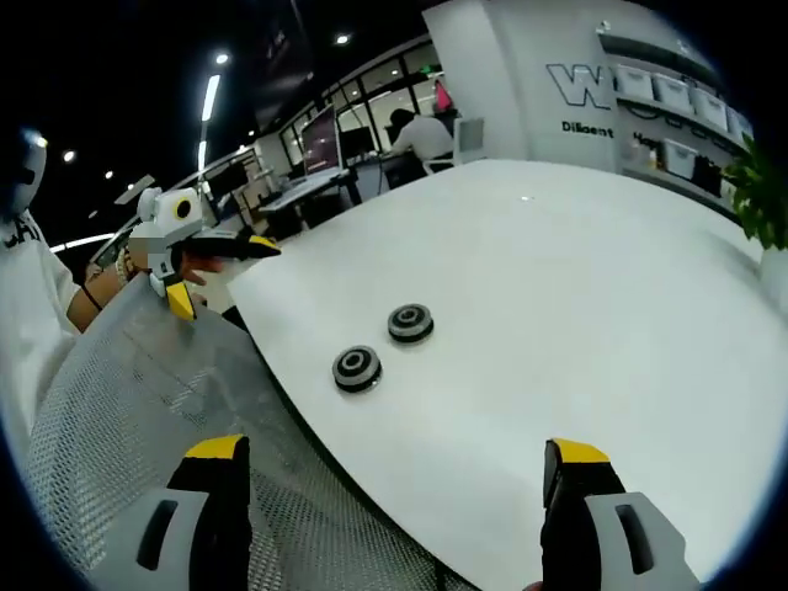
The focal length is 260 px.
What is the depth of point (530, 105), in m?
1.295
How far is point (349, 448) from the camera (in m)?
0.168
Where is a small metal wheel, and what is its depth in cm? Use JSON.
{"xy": [357, 366], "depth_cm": 21.6}
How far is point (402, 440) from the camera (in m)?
0.166
